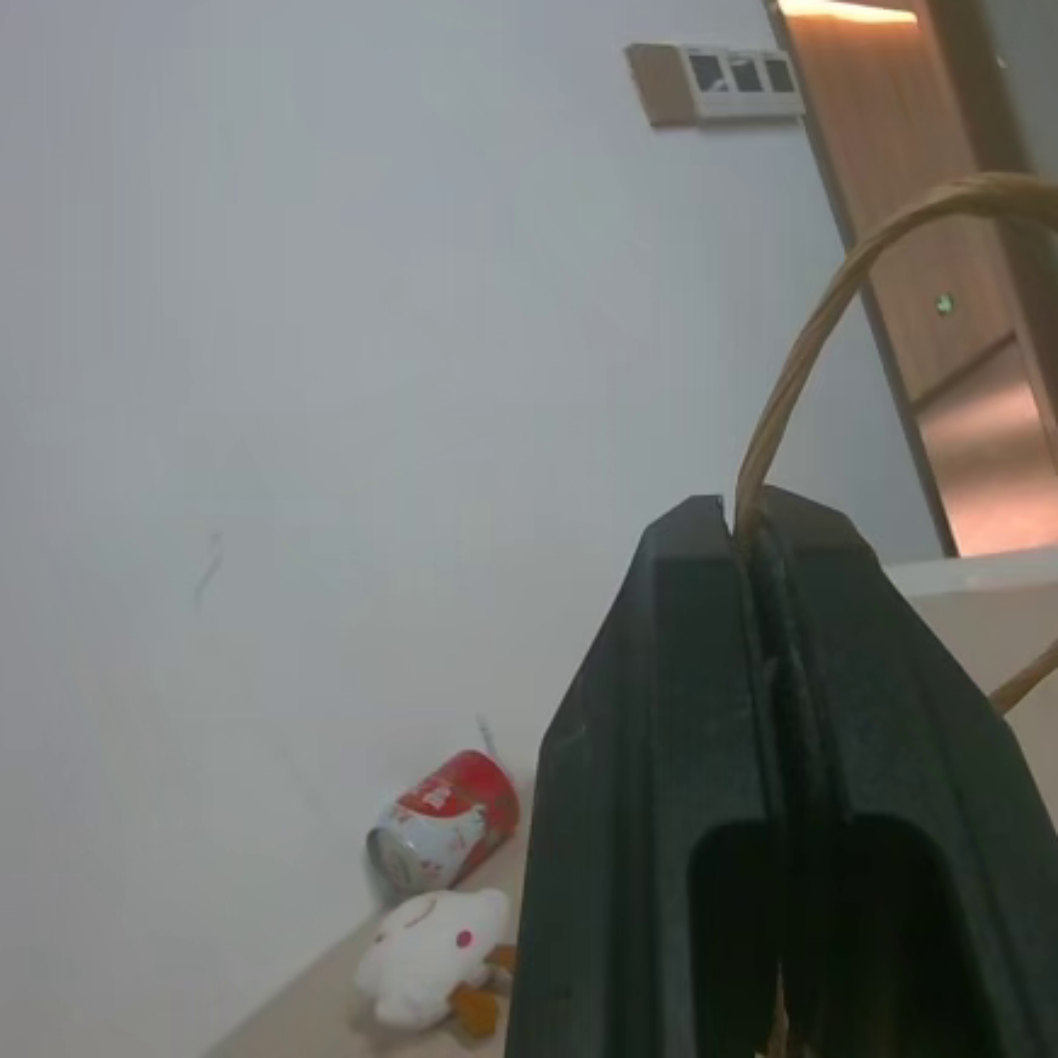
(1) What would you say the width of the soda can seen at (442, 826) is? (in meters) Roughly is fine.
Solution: 0.06 m
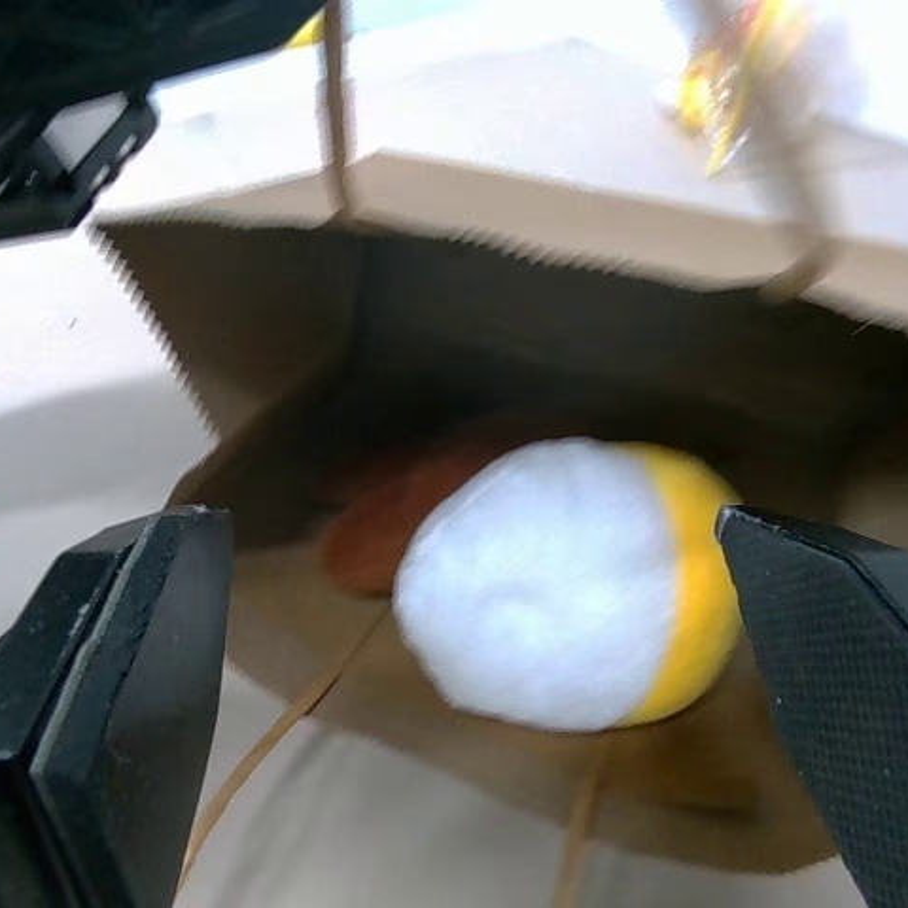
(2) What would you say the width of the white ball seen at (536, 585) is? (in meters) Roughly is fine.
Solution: 0.06 m
